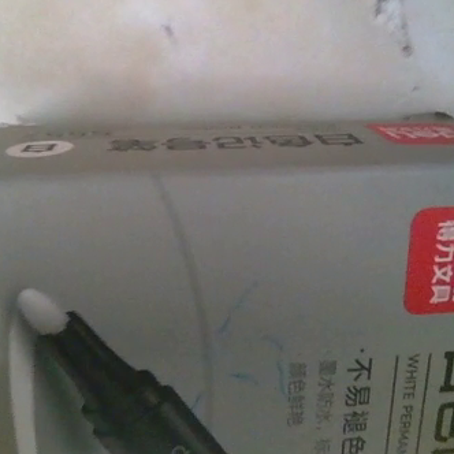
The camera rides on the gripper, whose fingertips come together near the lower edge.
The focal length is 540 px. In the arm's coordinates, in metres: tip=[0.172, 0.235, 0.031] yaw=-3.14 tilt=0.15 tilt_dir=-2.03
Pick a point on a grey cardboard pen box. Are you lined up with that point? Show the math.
Grey cardboard pen box: at (324, 282)
Spot straight below the gripper: (236, 436)
Gap right in the picture ≈ 0.012 m
Gap up in the picture ≈ 0.032 m
Picture right, in the arm's axes = (cos(yaw), sin(yaw)) = (cos(-3.14), sin(-3.14)) = (-1.000, -0.002)
Picture up, in the arm's axes = (-sin(yaw), cos(yaw)) = (0.002, -1.000)
Move = gap right * picture right + gap up * picture up = 0.012 * (-1.000, -0.002) + 0.032 * (0.002, -1.000) = (-0.012, -0.032) m
Goal = tip + move = (0.172, 0.235) + (-0.012, -0.032) = (0.160, 0.203) m
Distance to move = sqrt((-0.012)^2 + (-0.032)^2) = 0.034 m
Lined up (within 0.02 m)? 0.034 >= 0.02, so no
